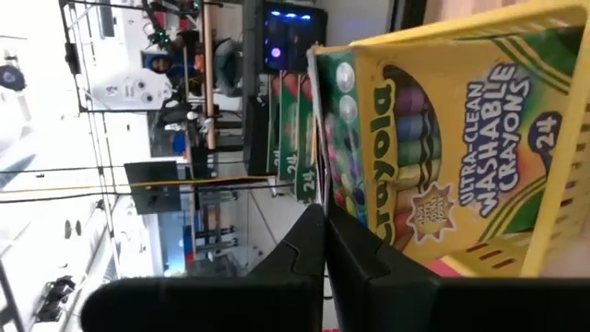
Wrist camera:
Q: How far do the fingertips need to slide left or right to match up with the yellow-and-green crayon box seen at <433, 138>? Round it.
A: 4 centimetres to the right.
